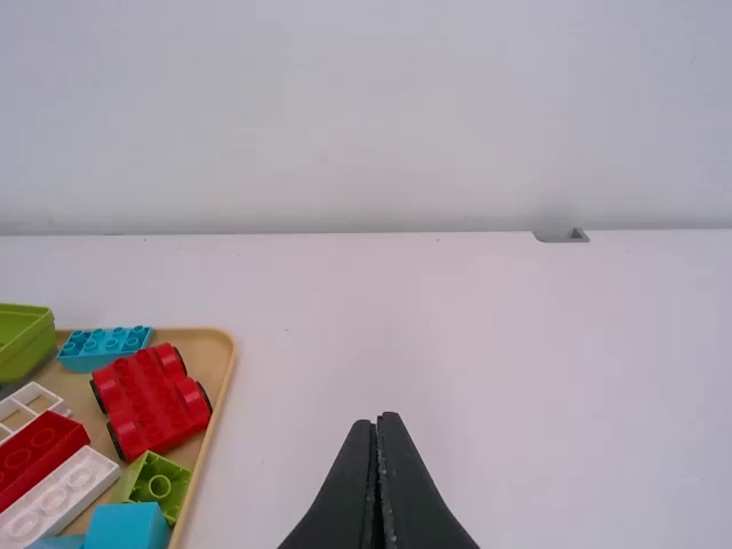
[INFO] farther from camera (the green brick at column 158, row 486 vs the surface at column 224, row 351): the surface at column 224, row 351
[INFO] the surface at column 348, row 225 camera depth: 587 millimetres
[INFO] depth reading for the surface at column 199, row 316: 422 millimetres
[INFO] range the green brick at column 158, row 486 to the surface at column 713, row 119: 682 millimetres
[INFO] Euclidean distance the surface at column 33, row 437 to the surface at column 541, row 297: 428 millimetres
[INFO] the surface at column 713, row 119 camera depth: 537 millimetres
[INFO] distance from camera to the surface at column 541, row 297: 451 millimetres
